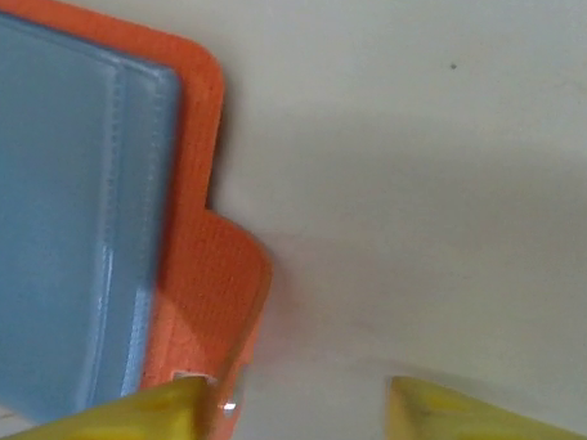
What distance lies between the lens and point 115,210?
0.317 ft

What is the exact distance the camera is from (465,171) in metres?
0.08

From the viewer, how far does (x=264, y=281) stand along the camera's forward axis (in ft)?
0.33

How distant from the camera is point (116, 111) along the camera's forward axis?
9.0cm

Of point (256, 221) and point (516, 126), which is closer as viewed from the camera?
point (516, 126)

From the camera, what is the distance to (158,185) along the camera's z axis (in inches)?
3.67

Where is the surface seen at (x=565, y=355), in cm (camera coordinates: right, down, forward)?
(4.9, 2.4, 9.0)

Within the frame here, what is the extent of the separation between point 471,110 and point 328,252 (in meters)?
0.04

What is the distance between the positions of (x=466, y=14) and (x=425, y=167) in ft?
0.08

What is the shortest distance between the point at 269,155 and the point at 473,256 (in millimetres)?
40

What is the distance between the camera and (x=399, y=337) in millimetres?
99

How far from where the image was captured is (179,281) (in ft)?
0.33

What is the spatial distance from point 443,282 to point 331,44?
0.151 ft

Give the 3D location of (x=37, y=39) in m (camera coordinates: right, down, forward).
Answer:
(-0.045, -0.032, 0.089)

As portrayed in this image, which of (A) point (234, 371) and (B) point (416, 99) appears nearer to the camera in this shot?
(B) point (416, 99)

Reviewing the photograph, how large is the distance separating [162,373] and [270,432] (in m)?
0.03

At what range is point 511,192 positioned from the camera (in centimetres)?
8.2

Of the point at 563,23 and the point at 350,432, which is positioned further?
the point at 350,432

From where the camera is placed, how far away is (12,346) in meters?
0.12

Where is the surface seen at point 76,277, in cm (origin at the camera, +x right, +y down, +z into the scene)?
(-4.5, 1.2, 10.6)

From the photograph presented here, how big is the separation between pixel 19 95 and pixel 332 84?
59 mm
